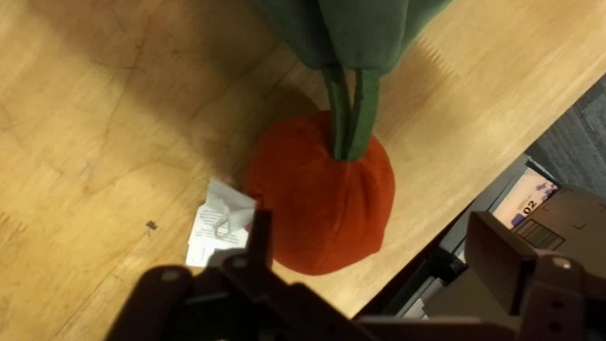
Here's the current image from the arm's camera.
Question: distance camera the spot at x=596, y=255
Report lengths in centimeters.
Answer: Its depth is about 57.3 centimeters.

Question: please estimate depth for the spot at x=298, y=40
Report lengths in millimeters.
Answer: It's about 178 millimeters away.

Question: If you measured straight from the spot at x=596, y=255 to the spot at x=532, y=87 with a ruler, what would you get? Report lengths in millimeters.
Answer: 453 millimeters or so.

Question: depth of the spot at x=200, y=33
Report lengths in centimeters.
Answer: I'd say 20.3 centimeters.

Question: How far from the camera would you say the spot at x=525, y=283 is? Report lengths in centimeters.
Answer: About 12.6 centimeters from the camera.

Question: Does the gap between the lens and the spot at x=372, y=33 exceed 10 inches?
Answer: Nope

